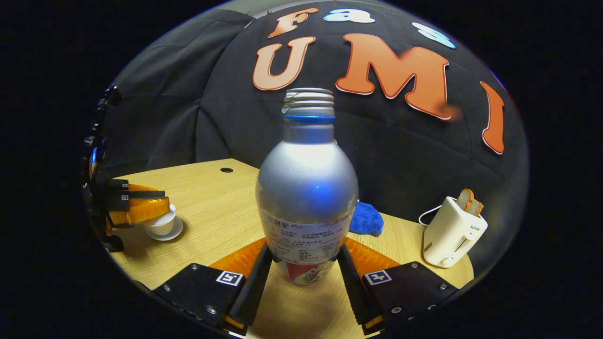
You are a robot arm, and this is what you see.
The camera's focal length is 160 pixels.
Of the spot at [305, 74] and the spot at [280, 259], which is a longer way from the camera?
spot at [305, 74]

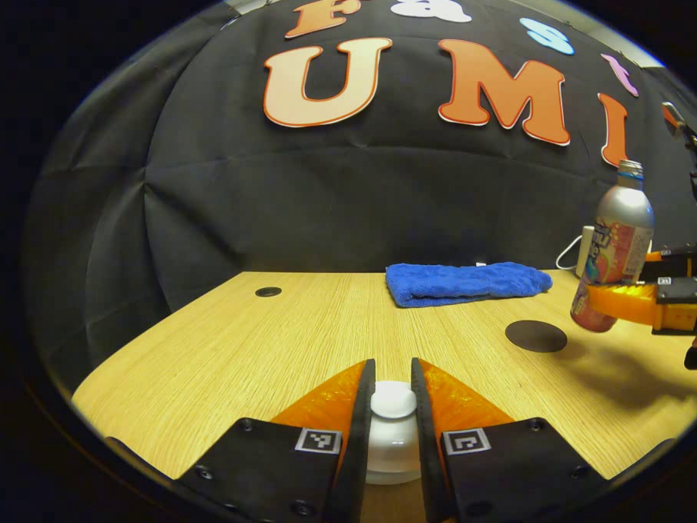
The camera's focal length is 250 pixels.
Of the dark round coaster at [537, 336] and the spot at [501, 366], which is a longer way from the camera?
dark round coaster at [537, 336]

